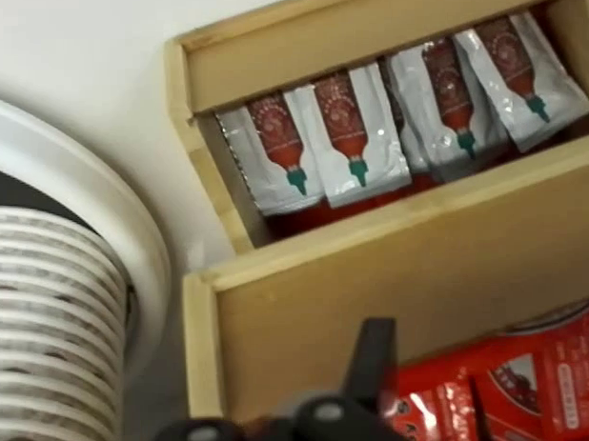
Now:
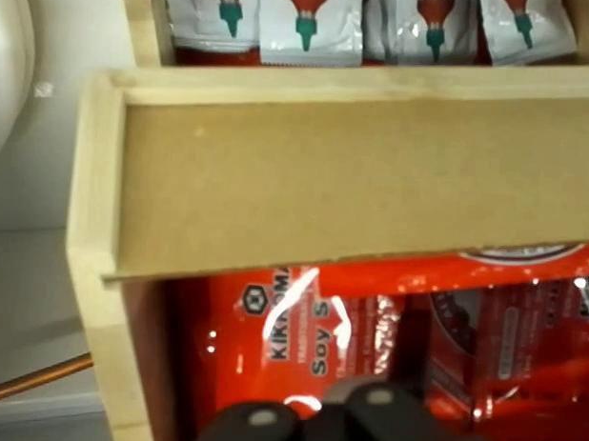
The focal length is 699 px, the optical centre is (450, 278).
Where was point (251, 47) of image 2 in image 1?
[320, 198]
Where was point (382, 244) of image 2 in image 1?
[423, 347]
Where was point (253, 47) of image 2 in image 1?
[321, 197]
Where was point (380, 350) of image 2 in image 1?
[460, 429]
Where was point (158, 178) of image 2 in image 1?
[248, 343]
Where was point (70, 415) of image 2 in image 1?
out of view
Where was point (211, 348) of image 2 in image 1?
out of view
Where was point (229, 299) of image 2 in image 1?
hidden
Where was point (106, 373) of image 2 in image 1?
out of view
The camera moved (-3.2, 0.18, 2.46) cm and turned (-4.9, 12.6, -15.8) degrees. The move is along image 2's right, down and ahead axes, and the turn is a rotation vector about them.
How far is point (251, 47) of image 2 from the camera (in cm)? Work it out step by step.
In image 1: (320, 198)
Lens distortion: small
Without the rotation = (320, 198) rotated by (4.9, -12.6, 15.8) degrees = (188, 72)
Disparity in x = 188 - 251 = -63 px
Pixels from centre = 188 - 450 = -262 px
Depth = (focal length · move right - pixels from centre · move ahead) / disparity = (699 · (-3.2) - (-262) · 2.46) / (-63) = (-2236.8 - (-644.52)) / (-63) = -1592.28 / (-63) = 25.3 cm
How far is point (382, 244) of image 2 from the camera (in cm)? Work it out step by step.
In image 1: (423, 347)
Lens distortion: small
Without the rotation = (423, 347) rotated by (4.9, -12.6, 15.8) degrees = (257, 257)
Disparity in x = 257 - 382 = -125 px
Pixels from centre = 257 - 450 = -193 px
Depth = (focal length · move right - pixels from centre · move ahead) / disparity = (699 · (-3.2) - (-193) · 2.46) / (-125) = (-2236.8 - (-474.78)) / (-125) = -1762.02 / (-125) = 14.1 cm
